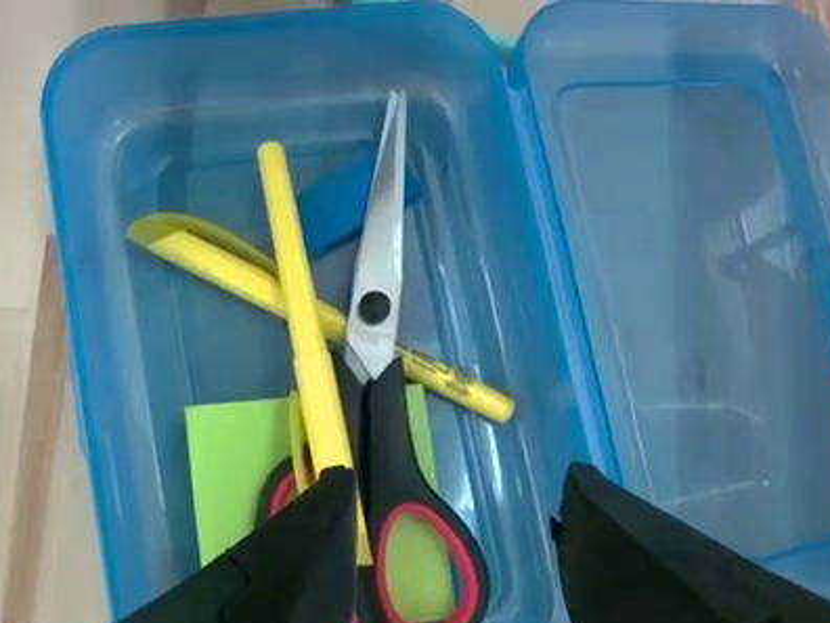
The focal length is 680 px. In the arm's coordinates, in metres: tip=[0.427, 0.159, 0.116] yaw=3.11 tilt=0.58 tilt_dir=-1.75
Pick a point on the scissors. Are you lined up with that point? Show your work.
Scissors: pixel (382, 422)
Going straight down, the gripper lands at: (395, 513)
Gap right in the image ≈ -0.004 m
Gap up in the image ≈ 0.027 m
Image right, in the arm's axes = (cos(yaw), sin(yaw)) = (cos(3.11), sin(3.11)) = (-1.000, 0.032)
Image up, in the arm's axes = (-sin(yaw), cos(yaw)) = (-0.032, -1.000)
Move = gap right · image right + gap up · image up = -0.004 · (-1.000, 0.032) + 0.027 · (-0.032, -1.000) = (0.003, -0.027) m
New position = tip + move = (0.427, 0.159) + (0.003, -0.027) = (0.430, 0.132) m
Length of the move = √(0.003² + (-0.027)²) = 0.027 m
Lined up (within 0.02 m)? 0.027 ≥ 0.02, so no
